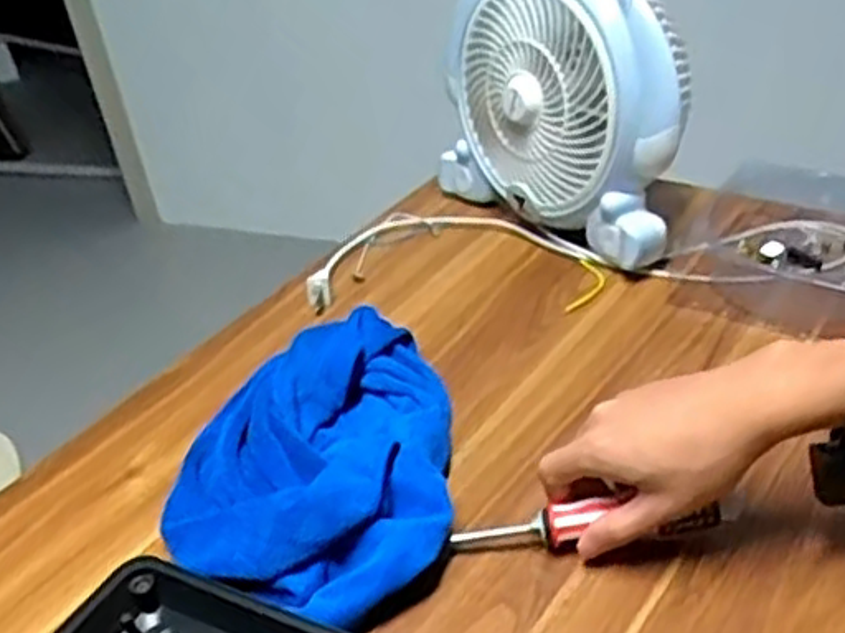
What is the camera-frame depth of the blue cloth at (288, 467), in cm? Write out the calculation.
Opposite edges: (353, 310), (353, 630)
Real span across the line of sight ~ 20.2 cm
Span in the image = 630 - 310 = 320 px
Focal length ~ 970 px
Distance = focal length * real span / span in the image = 970 * 20.2 / 320 = 61.2 cm
